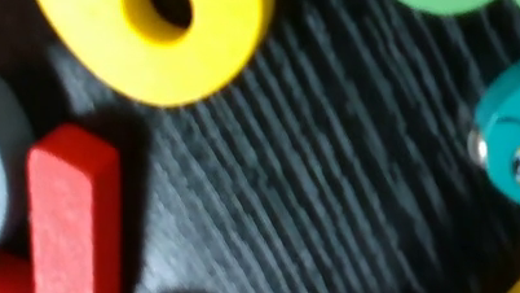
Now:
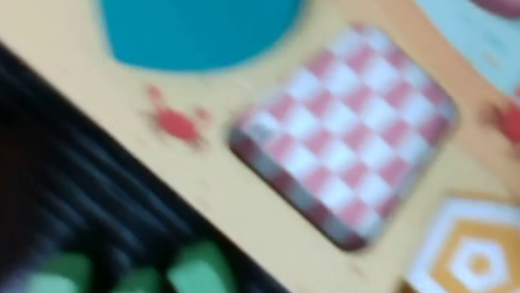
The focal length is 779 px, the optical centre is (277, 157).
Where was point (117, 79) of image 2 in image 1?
out of view
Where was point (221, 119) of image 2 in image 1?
out of view
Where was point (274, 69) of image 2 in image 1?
out of view
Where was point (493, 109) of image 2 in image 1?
out of view
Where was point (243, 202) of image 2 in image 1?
out of view
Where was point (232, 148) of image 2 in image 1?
out of view
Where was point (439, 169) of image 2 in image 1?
out of view
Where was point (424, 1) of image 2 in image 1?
out of view
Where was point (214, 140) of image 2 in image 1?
out of view
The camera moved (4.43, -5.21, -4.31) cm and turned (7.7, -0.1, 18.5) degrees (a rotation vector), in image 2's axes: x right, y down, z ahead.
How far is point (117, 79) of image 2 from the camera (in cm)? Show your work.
Same point in image 1: out of view, so can't triangulate
Estimated depth ≈ 12.6 cm
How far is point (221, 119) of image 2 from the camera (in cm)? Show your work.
Same point in image 1: out of view, so can't triangulate
Estimated depth ≈ 12.8 cm
